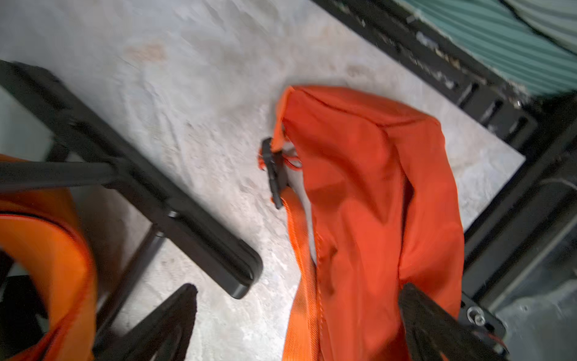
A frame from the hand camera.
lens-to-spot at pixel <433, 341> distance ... 0.07 m.
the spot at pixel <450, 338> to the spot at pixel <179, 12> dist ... 0.35 m.
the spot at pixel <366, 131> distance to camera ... 0.17 m.
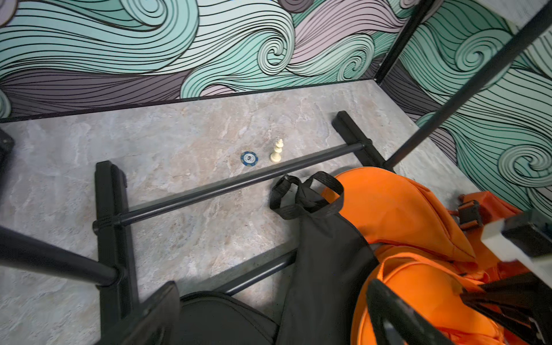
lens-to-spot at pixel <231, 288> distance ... 0.29 m.
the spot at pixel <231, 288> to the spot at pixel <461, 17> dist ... 0.88 m.
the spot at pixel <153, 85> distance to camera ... 0.49 m.
